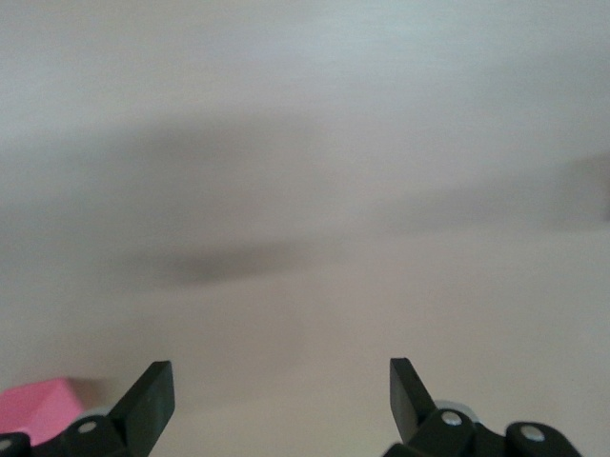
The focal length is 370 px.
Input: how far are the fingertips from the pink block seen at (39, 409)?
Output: From the fingertips, the distance to the pink block seen at (39, 409) comes to 0.304 m.
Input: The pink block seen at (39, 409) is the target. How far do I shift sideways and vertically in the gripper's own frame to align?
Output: Aligning the claw with the pink block seen at (39, 409) in the end effector's frame takes 0.230 m left and 0.122 m down.
